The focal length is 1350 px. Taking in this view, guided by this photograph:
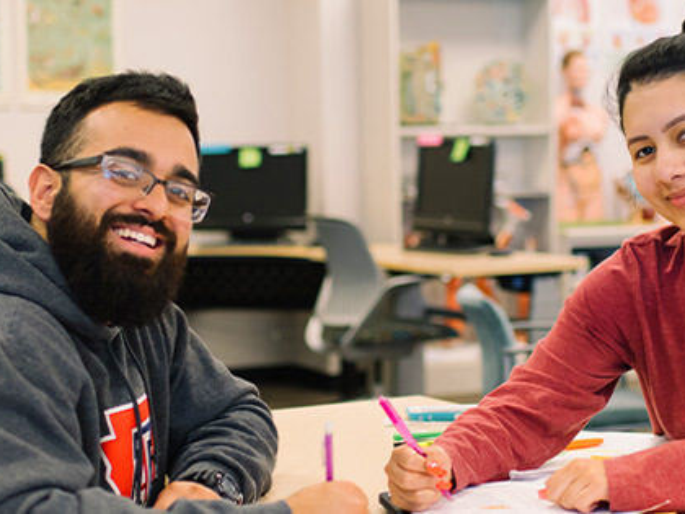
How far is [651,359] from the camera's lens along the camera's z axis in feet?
5.51

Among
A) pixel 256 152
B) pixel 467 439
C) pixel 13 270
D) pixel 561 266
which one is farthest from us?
pixel 256 152

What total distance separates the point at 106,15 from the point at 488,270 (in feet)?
8.02

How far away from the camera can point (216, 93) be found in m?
6.55

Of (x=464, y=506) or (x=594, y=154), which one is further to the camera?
(x=594, y=154)

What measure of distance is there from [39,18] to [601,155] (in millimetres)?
2973

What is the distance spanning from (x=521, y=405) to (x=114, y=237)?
0.55m

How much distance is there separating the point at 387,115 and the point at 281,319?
123 centimetres

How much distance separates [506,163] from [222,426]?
5303 mm

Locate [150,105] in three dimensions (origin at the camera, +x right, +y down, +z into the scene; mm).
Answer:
(-199, -157, 1400)

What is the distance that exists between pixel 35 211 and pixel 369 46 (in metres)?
5.05

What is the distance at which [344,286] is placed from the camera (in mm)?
5234

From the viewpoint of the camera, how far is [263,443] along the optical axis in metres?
1.64

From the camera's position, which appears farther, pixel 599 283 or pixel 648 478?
pixel 599 283

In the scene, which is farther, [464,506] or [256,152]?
[256,152]

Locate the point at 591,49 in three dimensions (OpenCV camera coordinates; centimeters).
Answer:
(132, -110, 716)

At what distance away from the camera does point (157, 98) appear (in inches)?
55.2

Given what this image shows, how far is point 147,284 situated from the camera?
4.51 ft

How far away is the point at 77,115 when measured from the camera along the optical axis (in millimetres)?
1408

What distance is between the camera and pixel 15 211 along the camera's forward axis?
1.38 metres

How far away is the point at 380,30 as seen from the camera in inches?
245

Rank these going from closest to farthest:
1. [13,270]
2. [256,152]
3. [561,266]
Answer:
1. [13,270]
2. [561,266]
3. [256,152]

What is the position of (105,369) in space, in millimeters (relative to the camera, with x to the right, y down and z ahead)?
(-245, 116, 1395)
